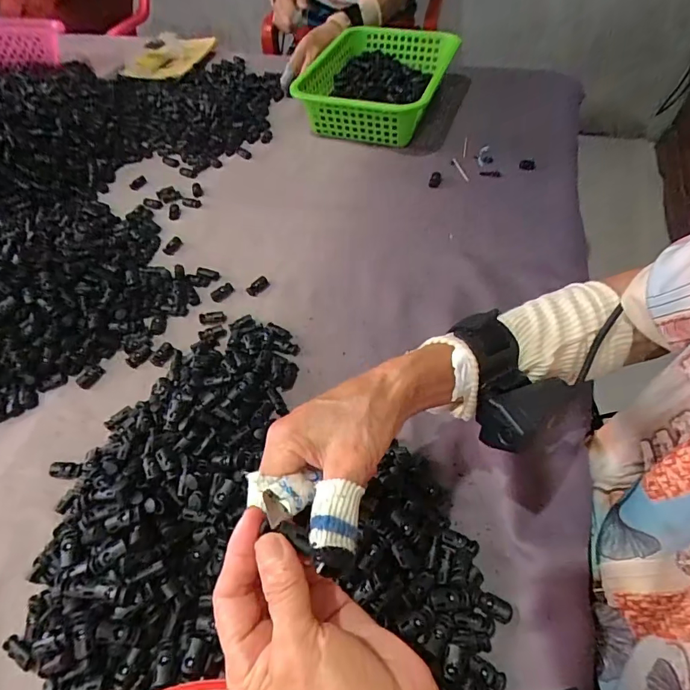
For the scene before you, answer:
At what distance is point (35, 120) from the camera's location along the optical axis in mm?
667

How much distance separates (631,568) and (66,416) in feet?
1.606

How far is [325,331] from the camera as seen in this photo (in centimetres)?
49.3

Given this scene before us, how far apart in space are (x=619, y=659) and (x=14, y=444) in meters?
0.517

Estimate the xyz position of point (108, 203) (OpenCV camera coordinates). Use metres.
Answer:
(-0.354, -0.212, 0.654)

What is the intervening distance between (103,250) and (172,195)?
15.4cm

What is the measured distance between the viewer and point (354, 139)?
2.370 feet

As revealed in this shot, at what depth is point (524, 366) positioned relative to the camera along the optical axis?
1.016ft

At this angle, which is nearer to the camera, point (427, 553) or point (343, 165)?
point (427, 553)

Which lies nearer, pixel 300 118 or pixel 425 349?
pixel 425 349

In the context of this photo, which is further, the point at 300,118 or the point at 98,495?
the point at 300,118

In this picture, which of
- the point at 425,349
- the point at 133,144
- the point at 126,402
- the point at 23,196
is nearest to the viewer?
the point at 425,349

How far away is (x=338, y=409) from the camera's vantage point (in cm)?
25.3

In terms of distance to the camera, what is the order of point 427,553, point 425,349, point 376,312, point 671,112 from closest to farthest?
point 425,349 < point 427,553 < point 376,312 < point 671,112

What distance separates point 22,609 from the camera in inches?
12.99

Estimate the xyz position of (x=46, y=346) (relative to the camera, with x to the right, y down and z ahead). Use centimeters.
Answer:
(-30.9, 0.2, 45.3)

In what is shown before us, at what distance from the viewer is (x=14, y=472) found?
15.72 inches

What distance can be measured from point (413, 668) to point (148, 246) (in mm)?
553

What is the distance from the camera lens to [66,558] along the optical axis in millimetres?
329

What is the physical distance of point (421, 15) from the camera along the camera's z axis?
3.925ft

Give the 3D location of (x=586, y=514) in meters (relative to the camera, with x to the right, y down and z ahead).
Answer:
(0.191, 0.134, 0.347)

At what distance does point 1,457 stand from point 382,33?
88.8cm

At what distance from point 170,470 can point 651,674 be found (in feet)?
1.108
